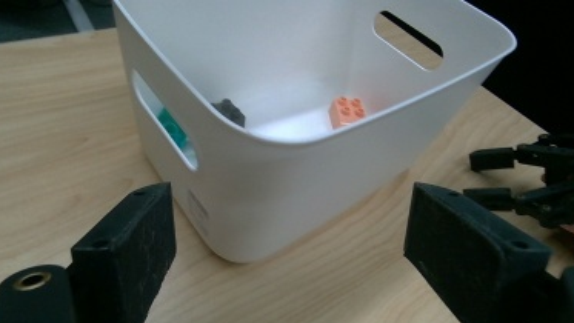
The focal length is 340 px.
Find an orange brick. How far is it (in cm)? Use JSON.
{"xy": [347, 113], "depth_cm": 35.4}
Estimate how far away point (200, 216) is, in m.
0.226
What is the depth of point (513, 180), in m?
0.377
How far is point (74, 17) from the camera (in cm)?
146.7
